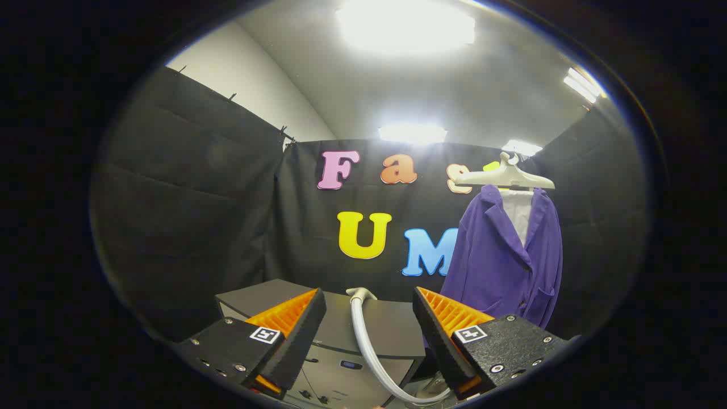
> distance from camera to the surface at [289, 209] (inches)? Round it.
41 inches
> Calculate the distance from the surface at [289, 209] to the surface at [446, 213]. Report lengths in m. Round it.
0.93 meters
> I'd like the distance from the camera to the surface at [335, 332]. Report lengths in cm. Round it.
31 centimeters
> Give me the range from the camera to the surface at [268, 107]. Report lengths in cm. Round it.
135 centimeters
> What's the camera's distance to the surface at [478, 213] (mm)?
444 millimeters
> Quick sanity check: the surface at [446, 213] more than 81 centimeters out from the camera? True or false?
true
